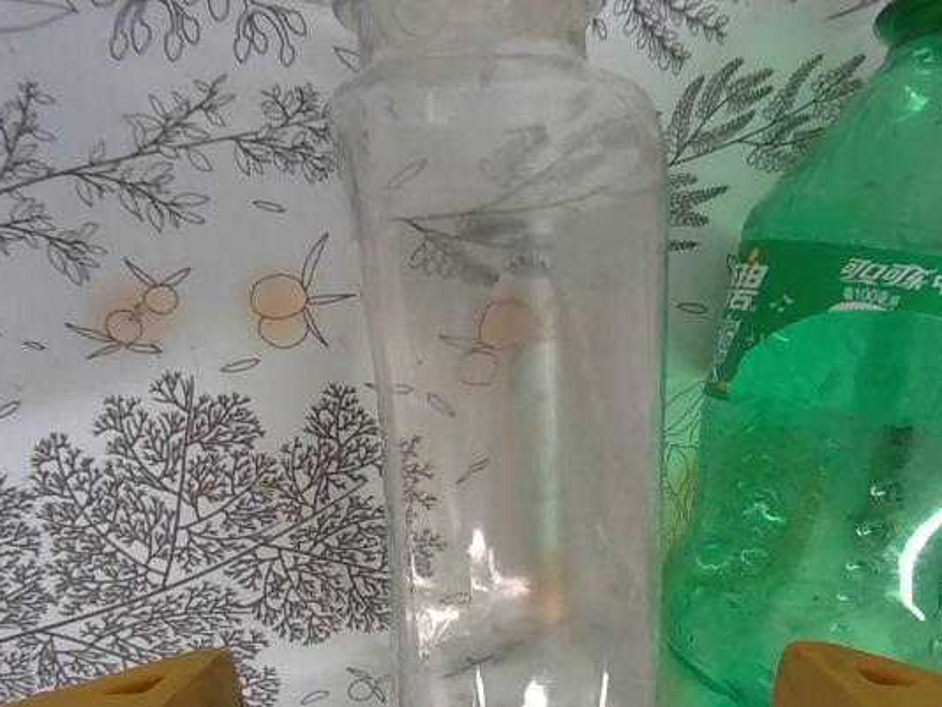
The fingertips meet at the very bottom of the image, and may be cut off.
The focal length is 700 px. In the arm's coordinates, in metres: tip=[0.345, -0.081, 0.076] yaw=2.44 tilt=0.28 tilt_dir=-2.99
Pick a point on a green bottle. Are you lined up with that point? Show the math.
Green bottle: pixel (879, 448)
Where the gripper would land: (451, 510)
Error right in the image: about 0.067 m
Error up in the image: about 0.024 m
Image right, in the arm's axes = (cos(yaw), sin(yaw)) = (cos(2.44), sin(2.44)) = (-0.764, 0.645)
Image up, in the arm's axes = (-sin(yaw), cos(yaw)) = (-0.645, -0.764)
Move = error right * image right + error up * image up = 0.067 * (-0.764, 0.645) + 0.024 * (-0.645, -0.764) = (-0.067, 0.025) m
Target = tip + move = (0.345, -0.081) + (-0.067, 0.025) = (0.278, -0.056) m
Distance to move = sqrt((-0.067)^2 + 0.025^2) = 0.072 m
Lined up (within 0.02 m)? 0.072 >= 0.02, so no
